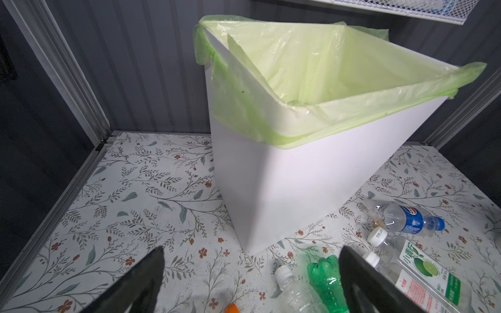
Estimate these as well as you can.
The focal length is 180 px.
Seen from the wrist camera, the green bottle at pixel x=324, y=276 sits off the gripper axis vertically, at 0.21 metres down.
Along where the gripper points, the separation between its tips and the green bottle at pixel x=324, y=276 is 0.12 metres.
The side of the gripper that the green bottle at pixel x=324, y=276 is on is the right.
